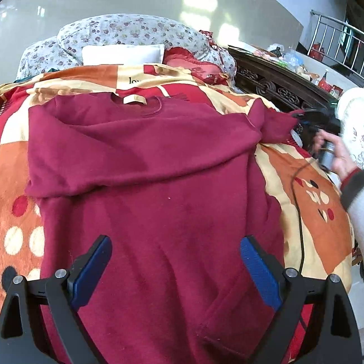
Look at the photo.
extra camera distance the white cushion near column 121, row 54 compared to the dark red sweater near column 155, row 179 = 38.4 centimetres
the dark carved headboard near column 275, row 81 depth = 89.3 centimetres
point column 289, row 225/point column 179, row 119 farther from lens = point column 179, row 119
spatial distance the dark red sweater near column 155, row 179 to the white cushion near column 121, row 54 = 74.2 centimetres
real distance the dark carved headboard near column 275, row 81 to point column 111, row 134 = 116.4 centimetres
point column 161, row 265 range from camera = 15.2 centimetres
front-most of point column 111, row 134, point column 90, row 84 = point column 111, row 134
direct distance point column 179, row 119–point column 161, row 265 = 22.7 centimetres
